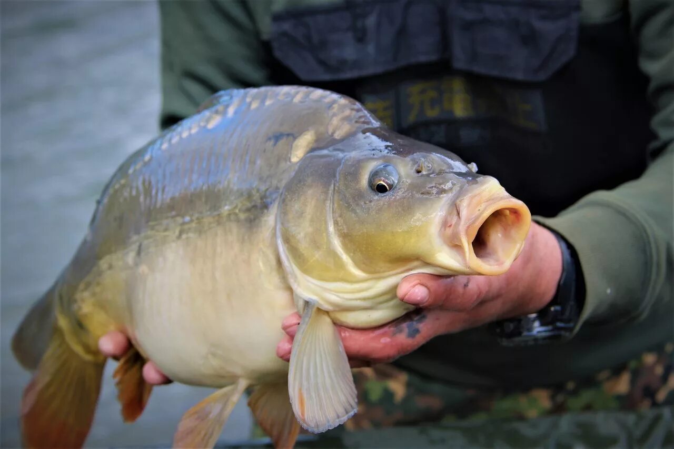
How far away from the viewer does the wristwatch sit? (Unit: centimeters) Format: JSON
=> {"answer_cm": 78.9}
